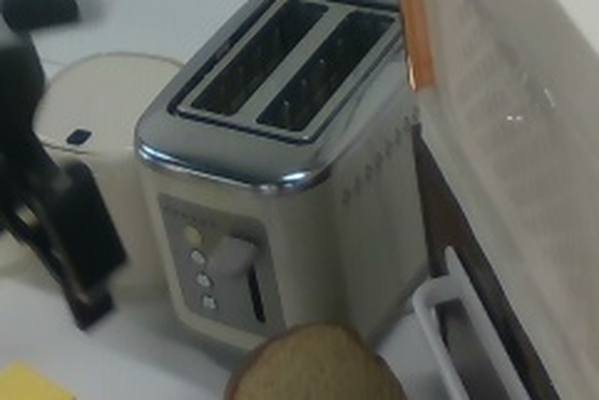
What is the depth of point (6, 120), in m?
0.661
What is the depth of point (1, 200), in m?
0.690
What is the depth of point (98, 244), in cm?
69.7
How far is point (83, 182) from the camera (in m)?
0.658
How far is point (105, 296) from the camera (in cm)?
71.1
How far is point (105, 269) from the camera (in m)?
0.679
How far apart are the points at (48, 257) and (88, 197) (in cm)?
4.5
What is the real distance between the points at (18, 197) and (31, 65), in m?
0.063
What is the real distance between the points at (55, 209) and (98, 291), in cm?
7.2
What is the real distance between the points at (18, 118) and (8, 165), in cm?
2.3
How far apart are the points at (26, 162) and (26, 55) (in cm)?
5.0
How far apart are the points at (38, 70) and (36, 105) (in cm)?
1.6
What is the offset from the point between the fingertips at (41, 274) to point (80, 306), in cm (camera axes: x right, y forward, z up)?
2.0, -4.7, -0.8
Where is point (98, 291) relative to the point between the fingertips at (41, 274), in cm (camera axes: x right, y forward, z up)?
2.8, -5.4, 0.0
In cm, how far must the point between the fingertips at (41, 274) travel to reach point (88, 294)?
6.2
